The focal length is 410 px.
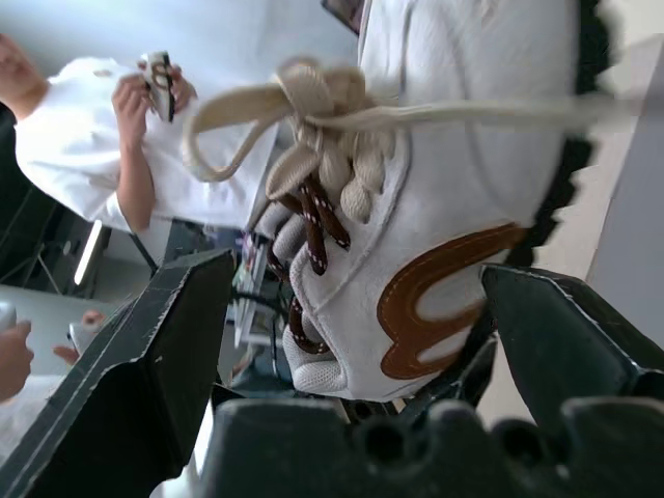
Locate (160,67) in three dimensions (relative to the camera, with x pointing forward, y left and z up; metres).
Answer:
(0.901, 0.374, 0.395)

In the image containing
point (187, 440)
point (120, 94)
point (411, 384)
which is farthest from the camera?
point (120, 94)

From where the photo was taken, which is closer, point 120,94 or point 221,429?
point 221,429

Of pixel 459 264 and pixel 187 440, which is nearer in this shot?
pixel 187 440

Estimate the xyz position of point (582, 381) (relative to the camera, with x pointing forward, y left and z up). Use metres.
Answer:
(0.068, -0.042, -0.023)

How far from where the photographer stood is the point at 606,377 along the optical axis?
63 millimetres

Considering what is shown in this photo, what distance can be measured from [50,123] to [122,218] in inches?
11.09

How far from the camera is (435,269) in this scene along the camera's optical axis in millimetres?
112

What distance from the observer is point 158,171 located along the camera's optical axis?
96.4cm

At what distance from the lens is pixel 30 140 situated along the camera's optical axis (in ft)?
3.146

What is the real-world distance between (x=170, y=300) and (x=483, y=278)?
0.075 metres

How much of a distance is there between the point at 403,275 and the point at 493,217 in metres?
0.028

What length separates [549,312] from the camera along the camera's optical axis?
77mm

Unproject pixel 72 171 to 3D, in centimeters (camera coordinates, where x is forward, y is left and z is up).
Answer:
(95.9, 60.8, 17.6)

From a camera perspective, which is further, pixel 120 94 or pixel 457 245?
pixel 120 94

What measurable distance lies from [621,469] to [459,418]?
1.8 centimetres

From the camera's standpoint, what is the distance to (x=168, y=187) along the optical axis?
38.21 inches

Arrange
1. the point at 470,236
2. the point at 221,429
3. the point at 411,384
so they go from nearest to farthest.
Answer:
1. the point at 221,429
2. the point at 470,236
3. the point at 411,384

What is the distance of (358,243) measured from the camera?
0.113 metres

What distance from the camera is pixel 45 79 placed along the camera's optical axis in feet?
3.200

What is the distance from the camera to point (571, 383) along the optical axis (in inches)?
2.77
